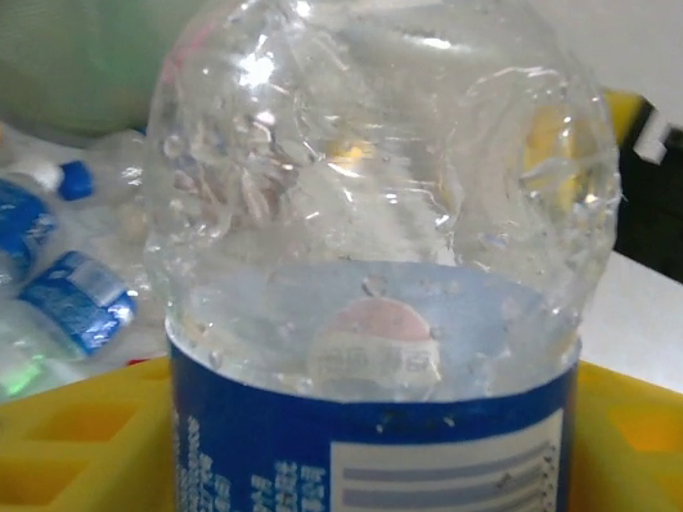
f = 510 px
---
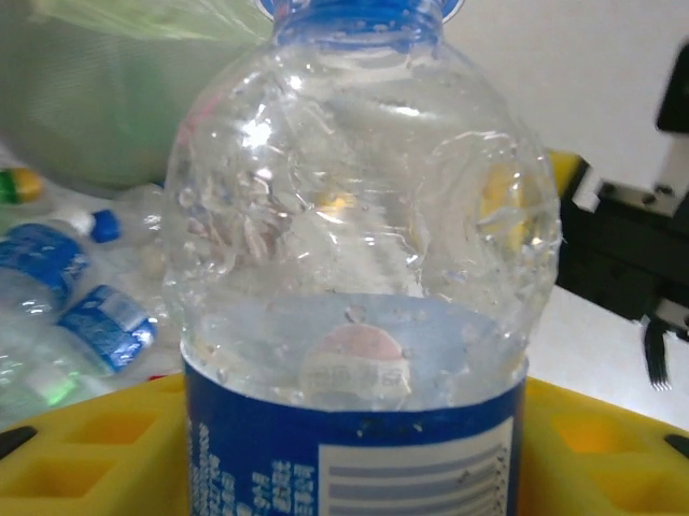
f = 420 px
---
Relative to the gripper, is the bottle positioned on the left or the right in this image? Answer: left
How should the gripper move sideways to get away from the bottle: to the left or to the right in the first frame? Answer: right
